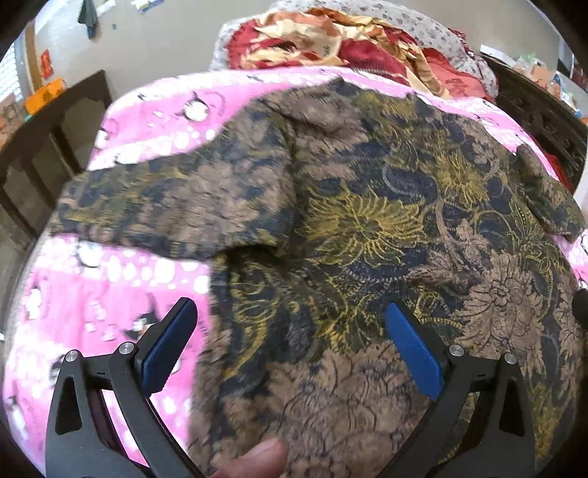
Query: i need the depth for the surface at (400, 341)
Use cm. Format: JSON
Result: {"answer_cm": 8.7}
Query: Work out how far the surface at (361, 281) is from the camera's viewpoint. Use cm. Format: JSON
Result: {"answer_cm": 14.7}
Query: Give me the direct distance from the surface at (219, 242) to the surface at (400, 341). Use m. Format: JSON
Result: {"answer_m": 0.124}
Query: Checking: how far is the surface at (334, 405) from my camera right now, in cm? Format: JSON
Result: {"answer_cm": 10.2}
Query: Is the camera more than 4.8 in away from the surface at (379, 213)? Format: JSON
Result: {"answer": true}
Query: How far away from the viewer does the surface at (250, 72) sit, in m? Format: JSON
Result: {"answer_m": 0.295}
